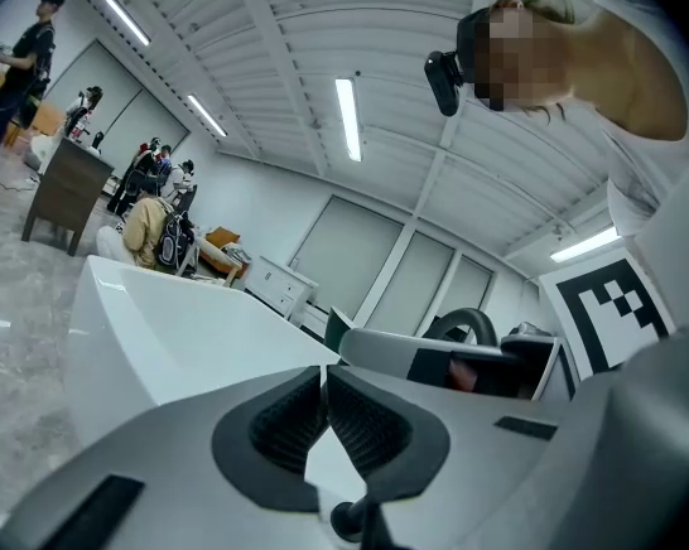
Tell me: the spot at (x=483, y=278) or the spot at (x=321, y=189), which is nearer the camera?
the spot at (x=483, y=278)
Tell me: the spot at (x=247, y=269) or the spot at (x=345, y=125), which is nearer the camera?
the spot at (x=345, y=125)
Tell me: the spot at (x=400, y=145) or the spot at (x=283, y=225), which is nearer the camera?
the spot at (x=400, y=145)
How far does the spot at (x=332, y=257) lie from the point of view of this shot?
3.53 m
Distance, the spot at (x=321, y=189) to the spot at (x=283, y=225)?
1.09 m
